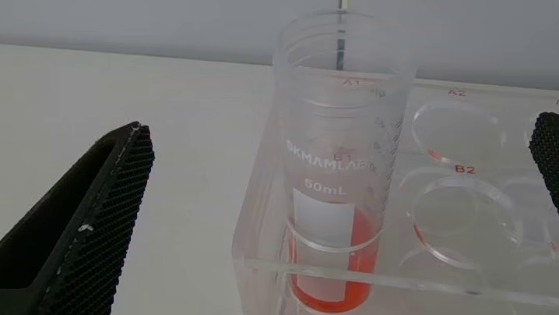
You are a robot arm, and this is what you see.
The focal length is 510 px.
Give me the range from the camera to the red tube at (x=339, y=178). Tell me briefly.
Answer:
Around 11.7 cm.
Looking at this photo, is the spot at pixel (x=143, y=117) or the spot at pixel (x=437, y=168) farther from where the picture was taken? Answer in a sentence.
Answer:
I'd go with the spot at pixel (x=143, y=117).
The spot at pixel (x=406, y=253) further away than the spot at pixel (x=258, y=90)?
Answer:
nope
Depth of the spot at pixel (x=198, y=160) minus depth of the spot at pixel (x=505, y=181)? Answer in a sentence.
Answer:
I'd say 4.2 cm.
What distance separates the spot at pixel (x=58, y=15) from the camera? Answer in a sentence.
Answer:
That's 31.4 cm.
How much is the distance from the spot at pixel (x=143, y=117) to the red tube at (x=339, y=178)? Answer in a sentence.
Answer:
It's about 18.6 cm.
How far off is the spot at pixel (x=437, y=168) from the spot at pixel (x=258, y=90)? Tell me briefly.
Answer:
Roughly 11.8 cm.
